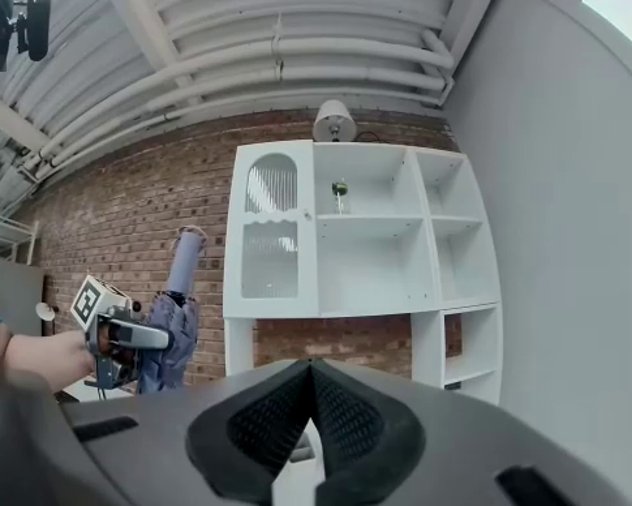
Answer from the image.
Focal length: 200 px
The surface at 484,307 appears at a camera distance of 24 in.
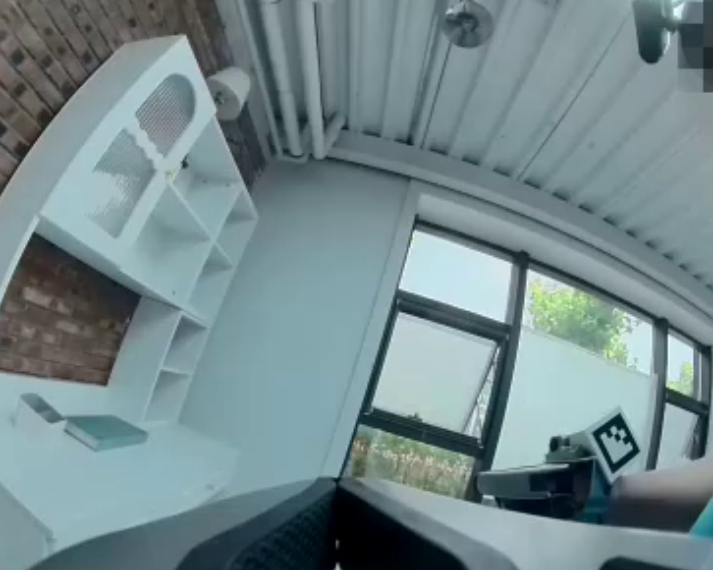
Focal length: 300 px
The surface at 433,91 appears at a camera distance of 71 in.
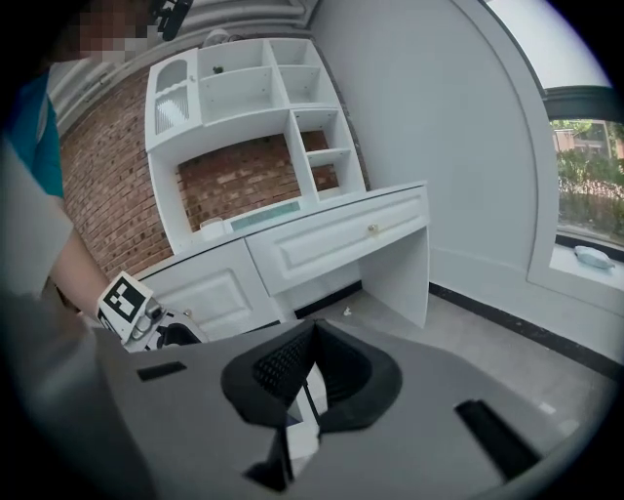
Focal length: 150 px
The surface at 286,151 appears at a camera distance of 35 in.
